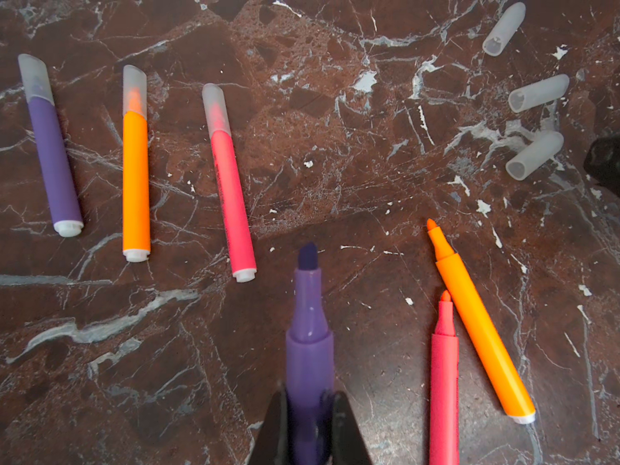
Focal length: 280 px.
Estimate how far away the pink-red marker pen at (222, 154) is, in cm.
19.2
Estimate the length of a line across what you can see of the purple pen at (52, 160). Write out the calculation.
Actual size ≈ 13.9 cm
Opposite edges: (27, 54), (71, 236)
Size in the image = sqrt((71 - 27)^2 + (236 - 54)^2) = 187 px
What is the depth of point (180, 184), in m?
0.203
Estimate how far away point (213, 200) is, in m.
0.200
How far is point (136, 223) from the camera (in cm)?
18.4
